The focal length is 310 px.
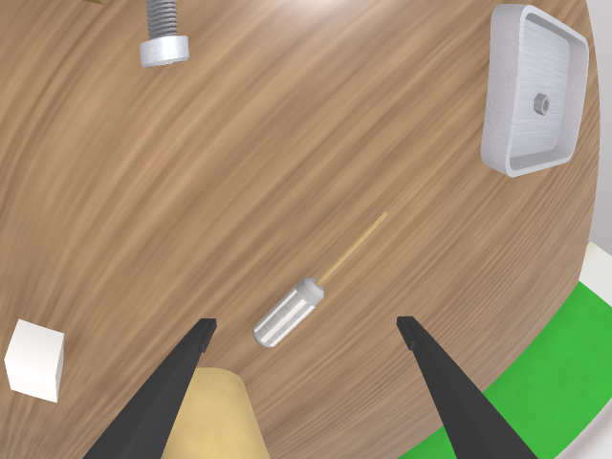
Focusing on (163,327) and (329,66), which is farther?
(163,327)

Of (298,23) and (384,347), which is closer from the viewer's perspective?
(298,23)

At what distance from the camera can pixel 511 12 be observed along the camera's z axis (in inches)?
5.03

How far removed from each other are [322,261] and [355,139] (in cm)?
7.6

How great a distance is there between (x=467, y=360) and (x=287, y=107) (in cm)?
48.1

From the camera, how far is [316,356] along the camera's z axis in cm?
23.6

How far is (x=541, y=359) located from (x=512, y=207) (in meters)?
0.700

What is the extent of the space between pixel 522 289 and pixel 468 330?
12.6 centimetres

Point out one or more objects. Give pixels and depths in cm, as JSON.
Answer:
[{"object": "tray", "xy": [541, 74], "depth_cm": 17.9}, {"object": "nut", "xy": [541, 104], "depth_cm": 18.3}, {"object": "mug", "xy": [215, 420], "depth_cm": 16.0}, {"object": "screwdriver", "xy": [299, 300], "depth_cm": 17.3}, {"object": "block", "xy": [35, 360], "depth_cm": 11.0}]

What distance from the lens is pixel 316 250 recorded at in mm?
179

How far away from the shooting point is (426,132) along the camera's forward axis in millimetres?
168

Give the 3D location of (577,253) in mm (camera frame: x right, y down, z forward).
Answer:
(579, 52, 472)

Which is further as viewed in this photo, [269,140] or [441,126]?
[441,126]

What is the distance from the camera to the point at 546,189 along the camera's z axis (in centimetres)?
26.9

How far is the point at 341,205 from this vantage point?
6.70 inches

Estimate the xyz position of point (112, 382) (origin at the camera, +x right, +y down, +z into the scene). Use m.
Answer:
(-0.140, 0.111, 0.171)

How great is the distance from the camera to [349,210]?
0.174 metres

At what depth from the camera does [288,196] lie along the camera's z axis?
0.155 m
